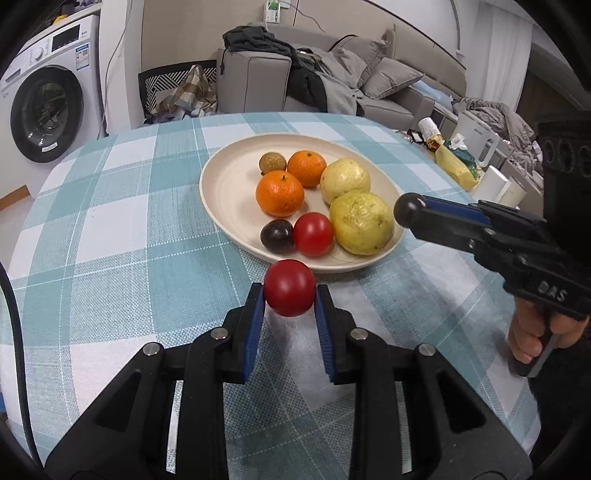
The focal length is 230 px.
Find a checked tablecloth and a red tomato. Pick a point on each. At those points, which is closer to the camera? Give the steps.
Checked tablecloth: at (111, 236), depth ≈ 15.5 cm
Red tomato: at (289, 287), depth ≈ 11.5 cm
Comparison: 11.5 < 15.5
Closer: red tomato
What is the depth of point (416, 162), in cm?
35.7
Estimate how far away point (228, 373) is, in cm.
6.4
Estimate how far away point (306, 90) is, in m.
0.82
